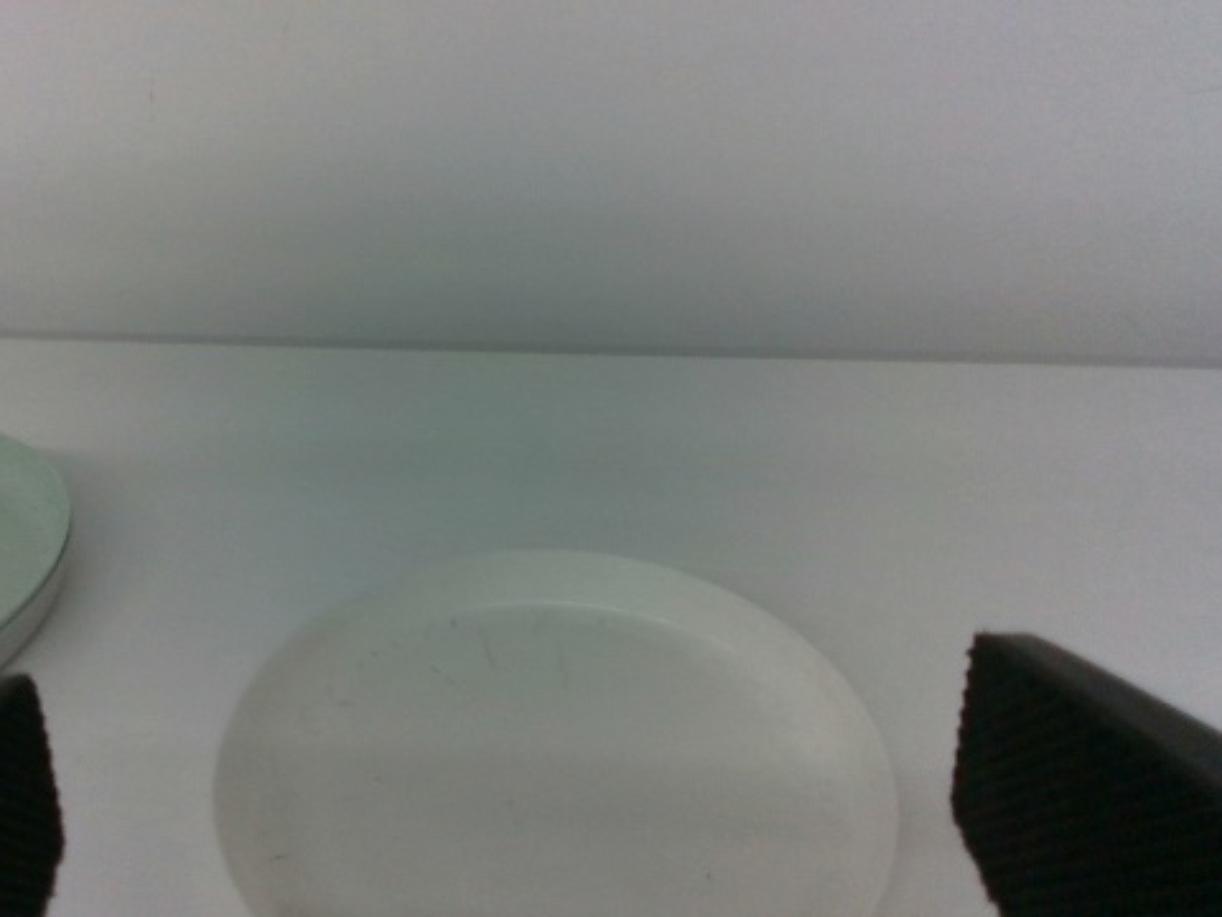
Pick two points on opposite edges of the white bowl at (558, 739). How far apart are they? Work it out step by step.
Physical span ≈ 19.4 cm
Opposite edges: (225, 733), (879, 733)
Span in the image = 879 − 225 = 654 px
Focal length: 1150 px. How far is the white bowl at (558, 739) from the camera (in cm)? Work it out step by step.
Distance = focal length × physical span ÷ span in the image = 1150 × 19.4 ÷ 654 = 34.1 cm
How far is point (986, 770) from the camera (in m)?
0.118
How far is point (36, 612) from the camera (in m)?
0.393
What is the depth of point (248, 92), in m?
0.595
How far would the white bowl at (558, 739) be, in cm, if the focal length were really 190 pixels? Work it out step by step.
Distance = focal length × physical span ÷ span in the image = 190 × 19.4 ÷ 654 = 5.6 cm
